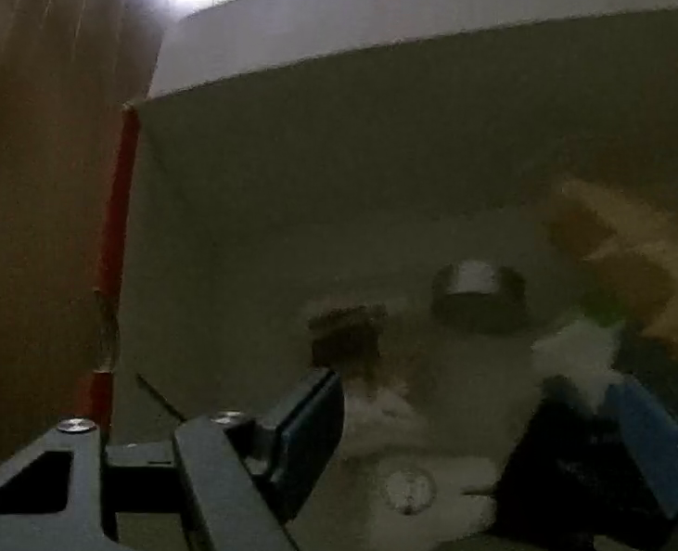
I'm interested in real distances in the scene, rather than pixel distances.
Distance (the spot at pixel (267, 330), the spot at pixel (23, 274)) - 132.1 cm
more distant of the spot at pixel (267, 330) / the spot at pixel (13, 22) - The spot at pixel (13, 22)
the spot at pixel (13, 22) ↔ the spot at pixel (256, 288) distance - 216.6 cm
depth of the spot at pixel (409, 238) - 33.1 cm
